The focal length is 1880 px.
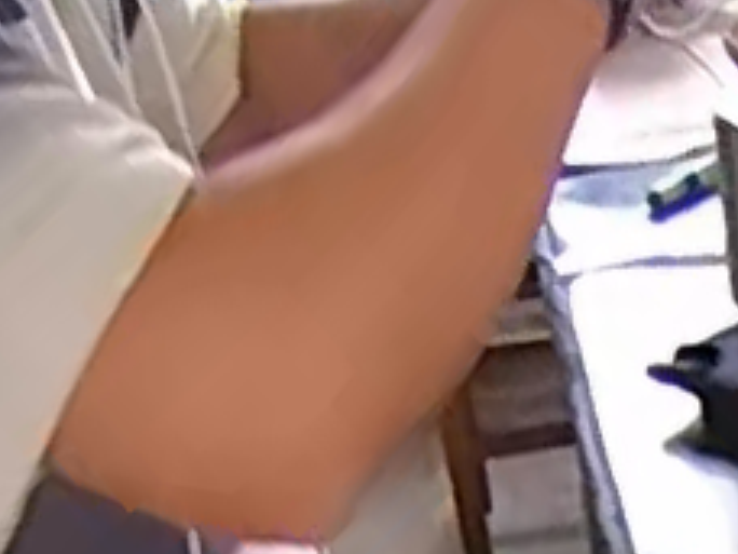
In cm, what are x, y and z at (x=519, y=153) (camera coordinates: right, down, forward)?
(5.2, -4.2, 64.4)

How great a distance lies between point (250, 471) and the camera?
0.634 metres

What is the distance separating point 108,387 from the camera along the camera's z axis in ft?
1.910

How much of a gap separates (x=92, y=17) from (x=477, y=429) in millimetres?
1273

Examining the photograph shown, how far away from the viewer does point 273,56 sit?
3.505ft

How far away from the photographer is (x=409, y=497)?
2.240m

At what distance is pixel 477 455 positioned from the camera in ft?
7.287

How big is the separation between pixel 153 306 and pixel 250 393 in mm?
53

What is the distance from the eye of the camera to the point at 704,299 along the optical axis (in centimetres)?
117.0

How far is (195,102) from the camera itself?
1004 mm

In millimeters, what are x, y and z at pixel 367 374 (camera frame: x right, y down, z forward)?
(0, 33, 638)

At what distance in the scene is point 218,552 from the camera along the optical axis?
32.71 inches

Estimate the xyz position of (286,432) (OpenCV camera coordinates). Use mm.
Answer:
(-27, 52, 634)

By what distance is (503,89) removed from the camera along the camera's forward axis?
0.637 m

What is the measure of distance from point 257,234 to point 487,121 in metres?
0.090
